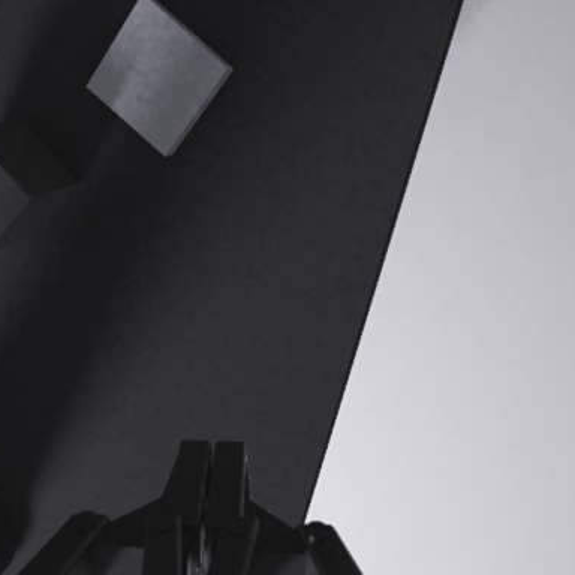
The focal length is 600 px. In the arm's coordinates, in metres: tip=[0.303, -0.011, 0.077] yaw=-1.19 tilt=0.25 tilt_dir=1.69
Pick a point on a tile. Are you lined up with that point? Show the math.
Tile: pixel (159, 75)
Where the gripper would land: (315, 279)
Error right in the image ≈ -0.073 m
Error up in the image ≈ 0.090 m
Image right, in the arm's axes = (cos(yaw), sin(yaw)) = (cos(-1.19), sin(-1.19)) = (0.372, -0.928)
Image up, in the arm's axes = (-sin(yaw), cos(yaw)) = (0.928, 0.372)
Move = error right × image right + error up × image up = -0.073 × (0.372, -0.928) + 0.090 × (0.928, 0.372) = (0.056, 0.101) m
New position = tip + move = (0.303, -0.011) + (0.056, 0.101) = (0.359, 0.090) m
Distance to move = √(0.056² + 0.101²) = 0.115 m
Lined up (within 0.02 m)? 0.115 ≥ 0.02, so no
